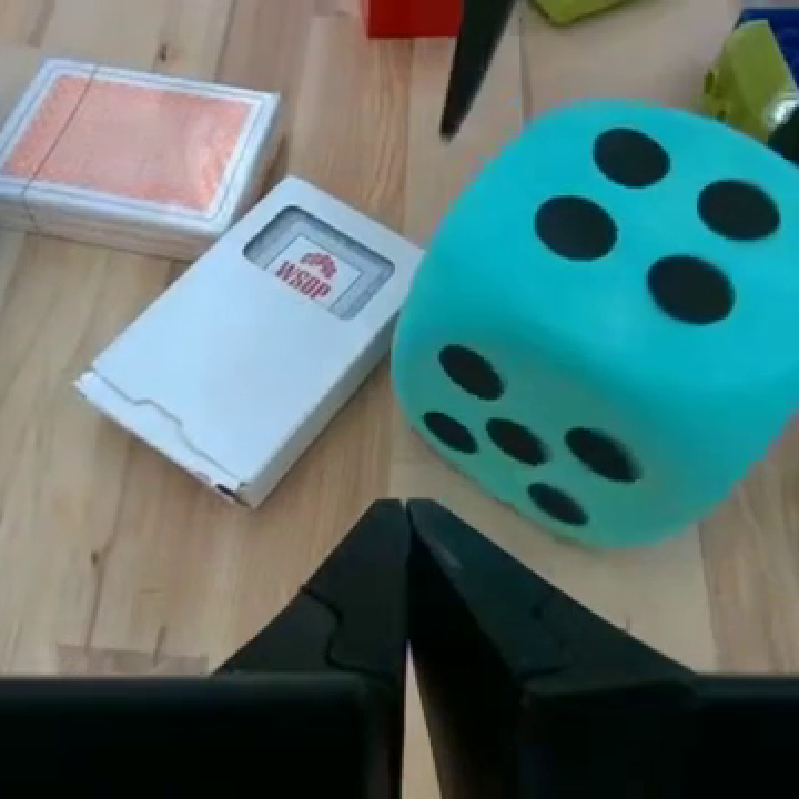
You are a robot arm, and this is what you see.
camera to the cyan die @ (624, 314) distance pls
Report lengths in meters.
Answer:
It's about 0.138 m away.
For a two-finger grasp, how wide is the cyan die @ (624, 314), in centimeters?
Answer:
About 7.9 cm.
